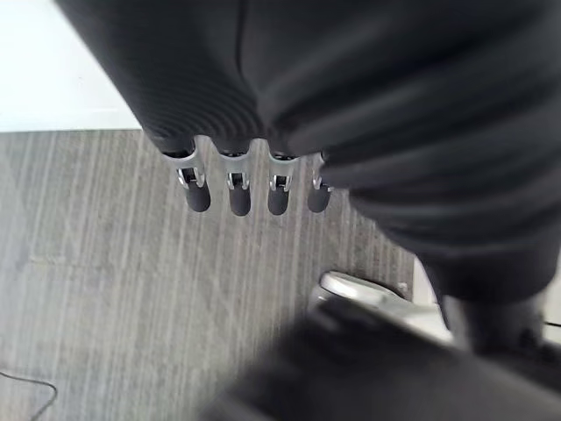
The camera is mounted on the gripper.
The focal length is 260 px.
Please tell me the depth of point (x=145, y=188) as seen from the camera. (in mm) about 586 millimeters
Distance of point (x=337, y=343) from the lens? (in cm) about 9.9 centimeters
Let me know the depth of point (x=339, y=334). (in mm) about 102 millimeters
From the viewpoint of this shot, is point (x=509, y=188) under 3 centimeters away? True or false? false
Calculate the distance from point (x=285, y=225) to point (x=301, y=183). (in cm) about 9.6 centimeters
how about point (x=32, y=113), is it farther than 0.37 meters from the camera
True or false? true
